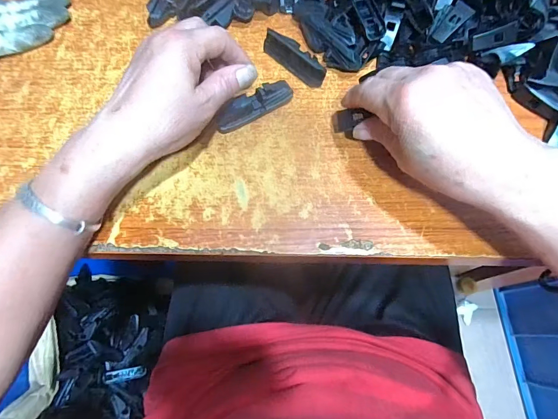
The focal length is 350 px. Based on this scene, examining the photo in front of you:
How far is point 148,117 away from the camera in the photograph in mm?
231

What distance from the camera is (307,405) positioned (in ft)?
0.855

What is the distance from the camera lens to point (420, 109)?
0.210 metres

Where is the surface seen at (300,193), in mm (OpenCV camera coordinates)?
(18, -14, 290)

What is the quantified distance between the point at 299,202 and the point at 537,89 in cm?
23.5

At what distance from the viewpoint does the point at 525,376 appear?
77.3 cm

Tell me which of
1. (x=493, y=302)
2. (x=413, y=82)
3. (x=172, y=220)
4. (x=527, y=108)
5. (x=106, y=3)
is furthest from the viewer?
(x=493, y=302)

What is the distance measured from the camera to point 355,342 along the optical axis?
385mm

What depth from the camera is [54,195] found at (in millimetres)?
214

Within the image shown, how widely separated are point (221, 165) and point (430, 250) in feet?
0.600

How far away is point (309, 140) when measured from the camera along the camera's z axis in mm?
307

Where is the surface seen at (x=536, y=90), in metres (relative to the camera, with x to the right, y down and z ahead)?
(0.227, -0.105, 0.304)

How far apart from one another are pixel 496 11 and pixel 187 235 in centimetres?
33.5

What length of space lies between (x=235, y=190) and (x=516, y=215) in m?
0.196

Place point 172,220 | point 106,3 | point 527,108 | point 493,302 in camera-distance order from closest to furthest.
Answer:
point 172,220 → point 527,108 → point 106,3 → point 493,302

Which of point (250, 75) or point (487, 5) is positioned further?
point (487, 5)

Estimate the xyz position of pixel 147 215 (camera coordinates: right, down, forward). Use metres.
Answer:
(-0.106, 0.004, 0.282)

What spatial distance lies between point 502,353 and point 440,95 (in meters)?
0.822

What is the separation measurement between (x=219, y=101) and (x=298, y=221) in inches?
4.40

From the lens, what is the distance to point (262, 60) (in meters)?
0.338

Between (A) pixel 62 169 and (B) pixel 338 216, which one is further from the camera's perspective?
(B) pixel 338 216

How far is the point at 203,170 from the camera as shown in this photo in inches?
11.69
